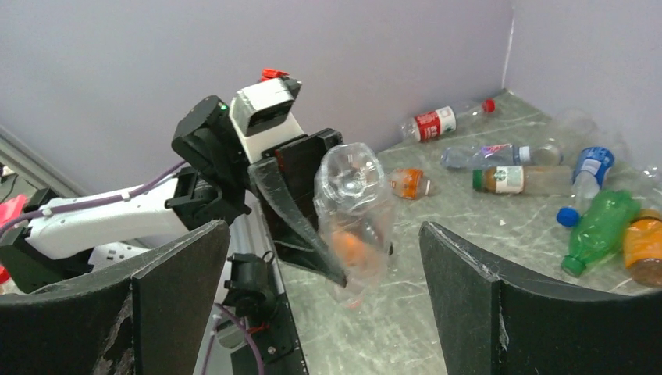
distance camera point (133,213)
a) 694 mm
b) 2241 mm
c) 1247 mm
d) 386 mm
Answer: d
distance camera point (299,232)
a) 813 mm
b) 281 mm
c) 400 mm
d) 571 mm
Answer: b
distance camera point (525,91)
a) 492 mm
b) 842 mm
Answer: b
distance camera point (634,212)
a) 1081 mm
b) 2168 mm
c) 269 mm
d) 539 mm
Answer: d
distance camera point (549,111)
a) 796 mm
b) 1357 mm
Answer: a
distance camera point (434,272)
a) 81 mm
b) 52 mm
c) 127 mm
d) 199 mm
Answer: c
